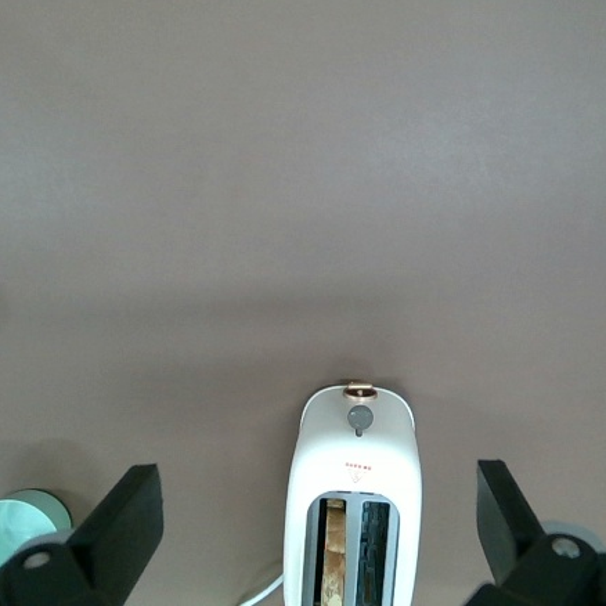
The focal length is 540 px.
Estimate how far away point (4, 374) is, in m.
0.68
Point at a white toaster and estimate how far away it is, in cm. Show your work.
Location: (356, 475)
Endpoints: (288, 493), (421, 493)
Size in the image = 421 - 288 = 133 px
True size: about 12.8 cm
Depth = focal length * true size / size in the image = 540 * 12.8 / 133 = 52.0 cm
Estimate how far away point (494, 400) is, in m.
0.66
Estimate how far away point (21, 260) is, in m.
0.66
